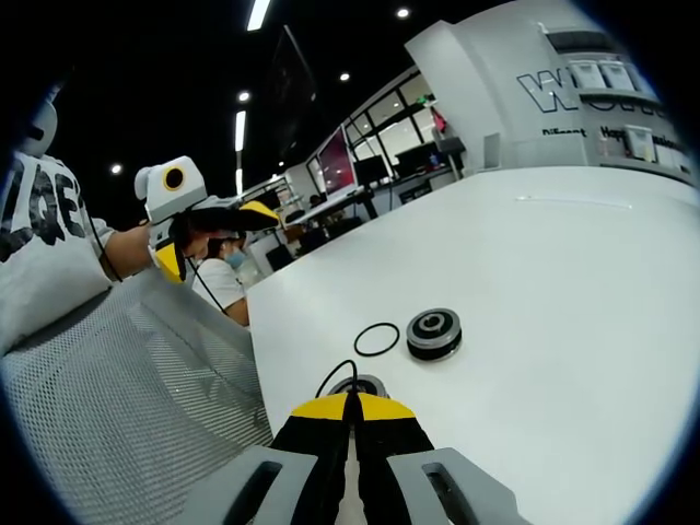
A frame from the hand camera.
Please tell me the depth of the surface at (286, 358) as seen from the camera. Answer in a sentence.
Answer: Its depth is about 23.5 cm.
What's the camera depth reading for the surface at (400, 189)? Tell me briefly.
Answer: 209.9 cm or so.
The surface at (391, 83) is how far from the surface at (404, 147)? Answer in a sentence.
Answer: They're about 122.2 cm apart.
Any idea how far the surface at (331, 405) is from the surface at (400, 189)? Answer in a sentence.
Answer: That's roughly 226.2 cm.
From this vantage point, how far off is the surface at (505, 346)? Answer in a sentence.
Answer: I'd say 13.6 cm.
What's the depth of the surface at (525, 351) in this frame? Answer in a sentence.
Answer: That's 12.2 cm.
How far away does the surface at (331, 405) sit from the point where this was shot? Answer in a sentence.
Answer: Its depth is about 8.8 cm.
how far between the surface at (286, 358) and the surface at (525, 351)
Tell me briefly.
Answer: About 22.7 cm, straight-line.
